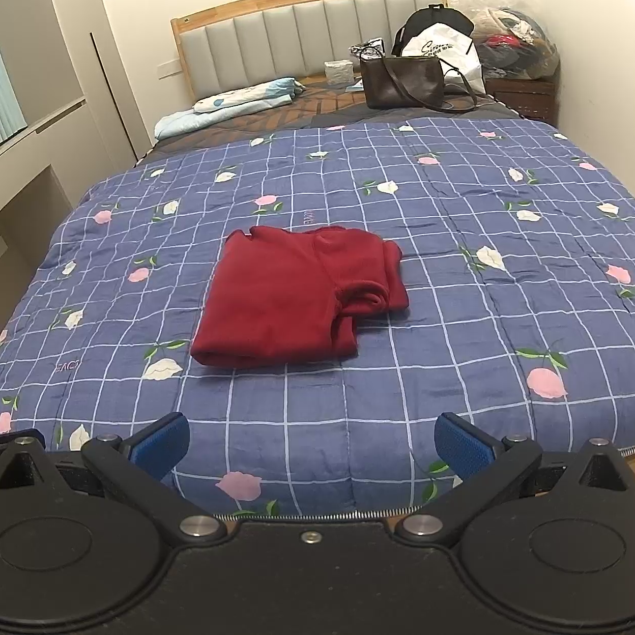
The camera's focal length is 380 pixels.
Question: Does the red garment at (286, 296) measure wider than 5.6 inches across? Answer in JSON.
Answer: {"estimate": true}

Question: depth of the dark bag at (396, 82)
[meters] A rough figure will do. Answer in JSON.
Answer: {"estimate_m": 1.15}

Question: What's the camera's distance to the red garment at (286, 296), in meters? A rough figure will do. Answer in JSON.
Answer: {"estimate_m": 0.49}

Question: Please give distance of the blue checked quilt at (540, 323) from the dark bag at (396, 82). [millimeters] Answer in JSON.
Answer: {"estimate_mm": 1120}

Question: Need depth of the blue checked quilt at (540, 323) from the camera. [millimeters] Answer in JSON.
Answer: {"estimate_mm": 445}

